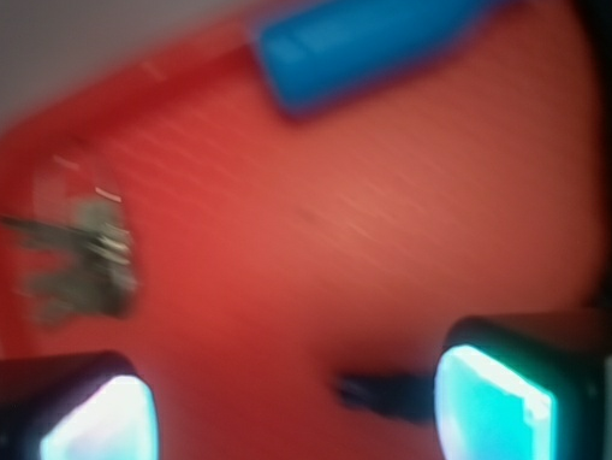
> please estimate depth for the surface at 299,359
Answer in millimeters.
144 millimeters.
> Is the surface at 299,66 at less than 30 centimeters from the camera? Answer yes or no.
Yes.
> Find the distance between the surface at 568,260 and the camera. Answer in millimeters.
138 millimeters.
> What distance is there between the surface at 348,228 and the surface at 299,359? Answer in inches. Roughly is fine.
2 inches.
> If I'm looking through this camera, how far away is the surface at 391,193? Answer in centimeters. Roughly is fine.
15 centimeters.
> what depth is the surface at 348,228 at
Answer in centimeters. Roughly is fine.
15 centimeters.
